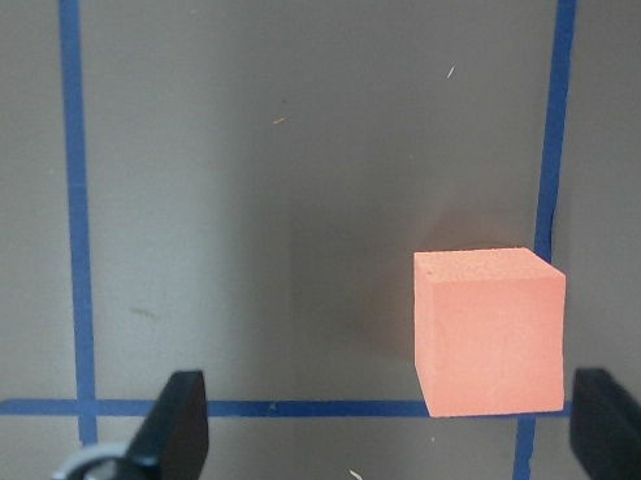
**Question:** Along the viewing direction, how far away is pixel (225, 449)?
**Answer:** 0.342 m, roughly.

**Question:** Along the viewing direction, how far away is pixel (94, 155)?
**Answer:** 0.313 m, roughly.

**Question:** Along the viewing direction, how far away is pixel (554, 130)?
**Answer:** 0.305 m, roughly.

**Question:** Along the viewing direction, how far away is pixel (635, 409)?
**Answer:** 0.119 m, roughly.

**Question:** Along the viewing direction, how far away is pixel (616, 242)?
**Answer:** 0.314 m, roughly.

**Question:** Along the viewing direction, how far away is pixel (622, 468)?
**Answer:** 0.115 m, roughly.

